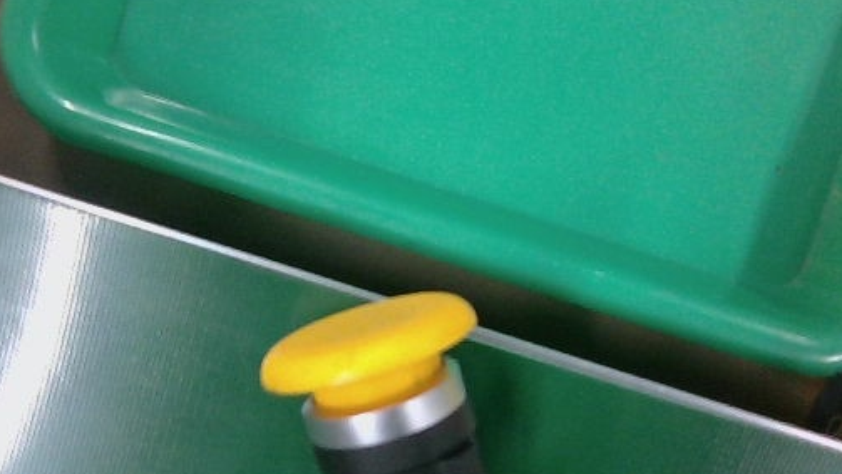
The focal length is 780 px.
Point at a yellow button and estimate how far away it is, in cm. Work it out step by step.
Location: (365, 357)
Edges: (269, 390), (476, 321)
Apparent size = sqrt((476 - 269)^2 + (390 - 321)^2) = 218 px
Real size: about 3.8 cm
Depth = focal length * real size / apparent size = 780 * 3.8 / 218 = 13.6 cm
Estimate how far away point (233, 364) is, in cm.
15.7
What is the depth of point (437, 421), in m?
0.129
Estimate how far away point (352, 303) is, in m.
0.156
